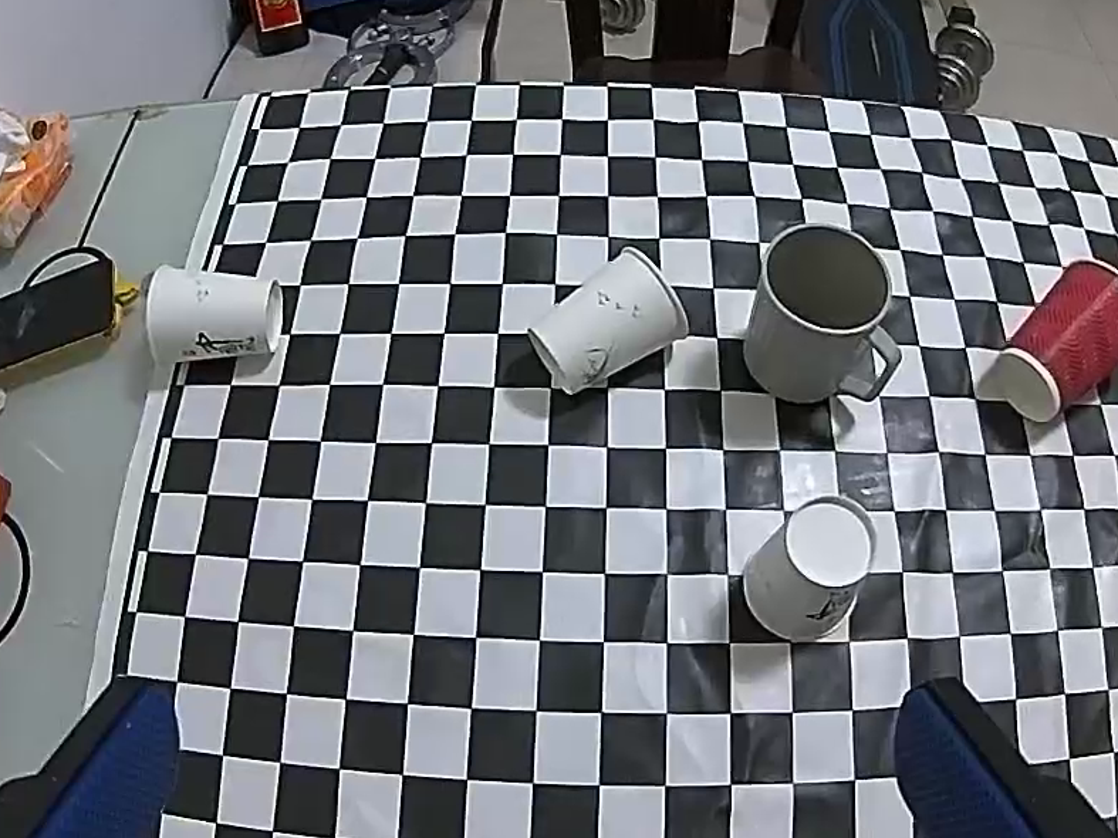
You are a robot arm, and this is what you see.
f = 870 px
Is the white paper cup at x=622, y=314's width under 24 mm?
no
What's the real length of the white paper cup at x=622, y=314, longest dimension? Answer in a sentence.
The span of the white paper cup at x=622, y=314 along its longest direction is 89 mm.
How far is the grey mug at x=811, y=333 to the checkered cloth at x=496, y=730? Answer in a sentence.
The estimated distance from the checkered cloth at x=496, y=730 to the grey mug at x=811, y=333 is 288 mm.
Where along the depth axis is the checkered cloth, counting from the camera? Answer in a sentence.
The scene depth at the checkered cloth is 474 mm.
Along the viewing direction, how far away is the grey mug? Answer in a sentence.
Measured from the camera, the grey mug is 477 mm away.
